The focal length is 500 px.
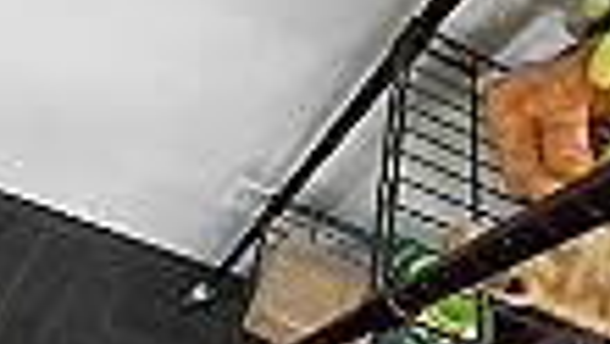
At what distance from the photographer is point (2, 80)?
85.2 cm

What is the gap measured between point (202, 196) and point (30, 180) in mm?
405

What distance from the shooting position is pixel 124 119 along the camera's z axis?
86.9 cm

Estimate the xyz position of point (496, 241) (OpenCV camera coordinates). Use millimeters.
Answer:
(112, 41, 290)

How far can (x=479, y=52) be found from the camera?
0.610 meters

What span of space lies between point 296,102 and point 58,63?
38.3 cm

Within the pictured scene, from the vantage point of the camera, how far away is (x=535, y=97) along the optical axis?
0.458m

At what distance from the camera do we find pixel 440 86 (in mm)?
695

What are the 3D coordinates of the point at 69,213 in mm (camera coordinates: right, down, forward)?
(-589, 105, 1235)

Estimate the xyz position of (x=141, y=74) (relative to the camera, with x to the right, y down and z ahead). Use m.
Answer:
(-0.252, -0.149, 0.775)

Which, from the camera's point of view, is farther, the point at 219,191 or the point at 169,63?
the point at 219,191

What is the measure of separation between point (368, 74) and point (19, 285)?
989 mm

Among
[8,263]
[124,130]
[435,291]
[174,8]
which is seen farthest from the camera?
[8,263]

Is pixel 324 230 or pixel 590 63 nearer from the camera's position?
pixel 590 63

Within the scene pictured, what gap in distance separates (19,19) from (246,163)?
41.3 centimetres

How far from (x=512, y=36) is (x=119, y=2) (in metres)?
0.503

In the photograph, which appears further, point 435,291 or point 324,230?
point 324,230

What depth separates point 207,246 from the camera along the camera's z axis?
1224 millimetres

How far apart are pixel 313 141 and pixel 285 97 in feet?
0.350

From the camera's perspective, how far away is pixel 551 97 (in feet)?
1.467

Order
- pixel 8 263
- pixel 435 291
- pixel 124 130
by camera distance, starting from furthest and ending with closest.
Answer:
pixel 8 263, pixel 124 130, pixel 435 291

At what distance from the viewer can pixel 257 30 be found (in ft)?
2.209

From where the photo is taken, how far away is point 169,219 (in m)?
1.140
